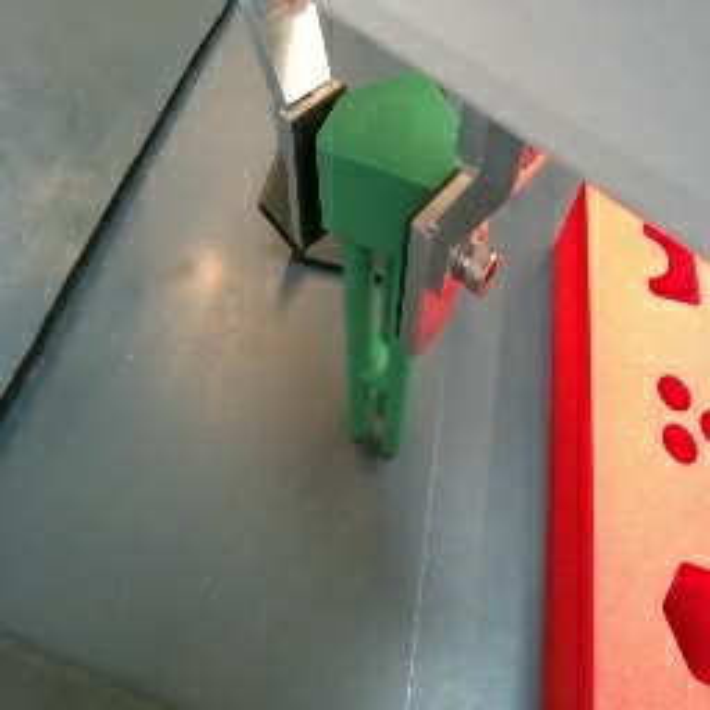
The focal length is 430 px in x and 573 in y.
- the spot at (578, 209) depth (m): 0.27
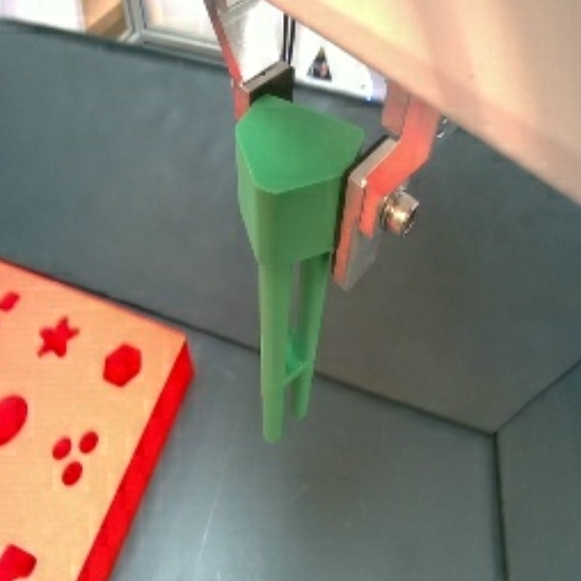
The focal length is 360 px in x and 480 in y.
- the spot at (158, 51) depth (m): 0.40
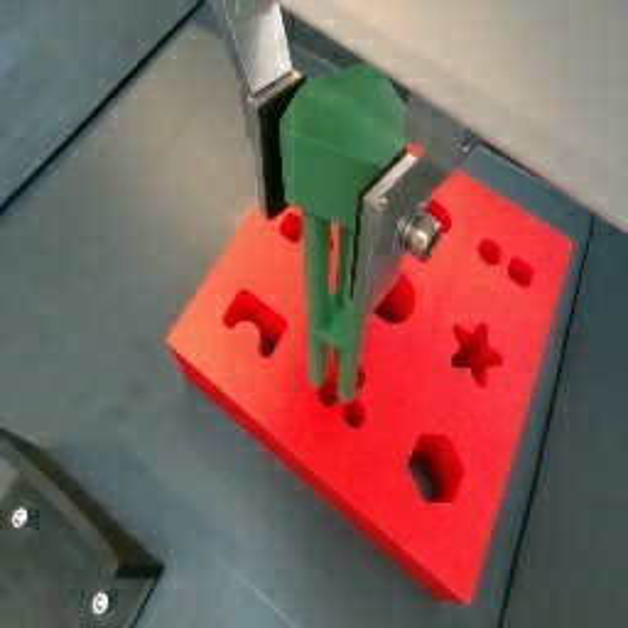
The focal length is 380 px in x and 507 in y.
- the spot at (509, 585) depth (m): 0.27
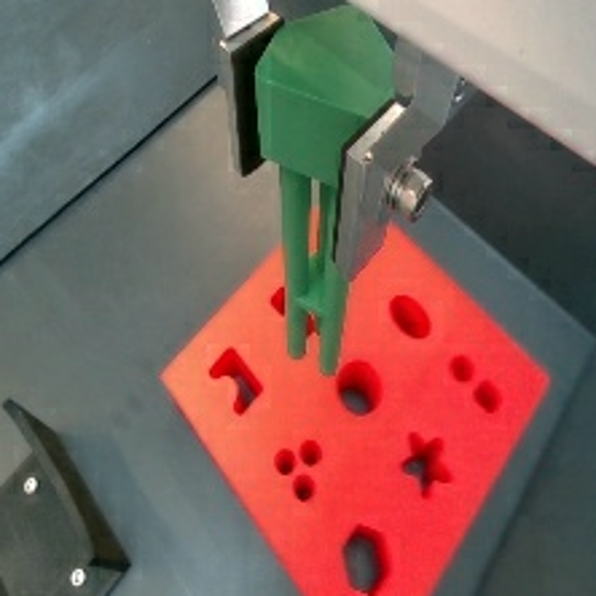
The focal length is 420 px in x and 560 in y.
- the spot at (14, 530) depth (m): 0.35
